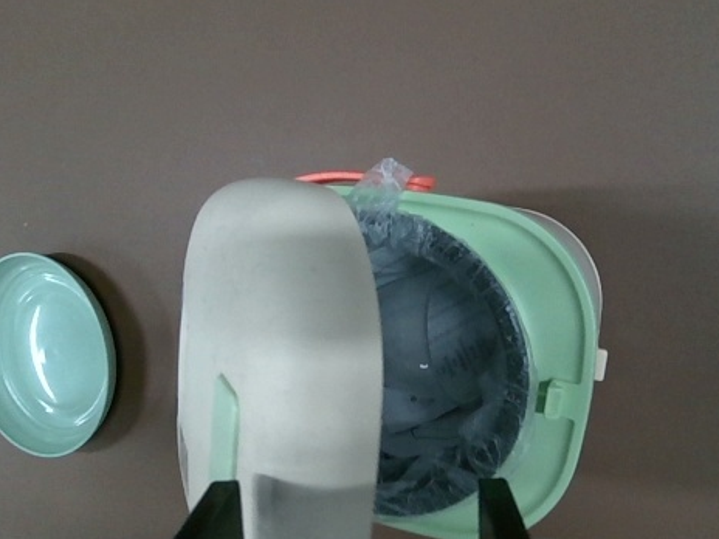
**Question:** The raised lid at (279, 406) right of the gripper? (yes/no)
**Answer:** no

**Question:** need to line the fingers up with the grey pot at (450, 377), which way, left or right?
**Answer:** right

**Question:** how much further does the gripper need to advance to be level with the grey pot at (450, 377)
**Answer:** 9.0 centimeters

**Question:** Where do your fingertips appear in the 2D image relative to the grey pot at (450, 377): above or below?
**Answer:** below

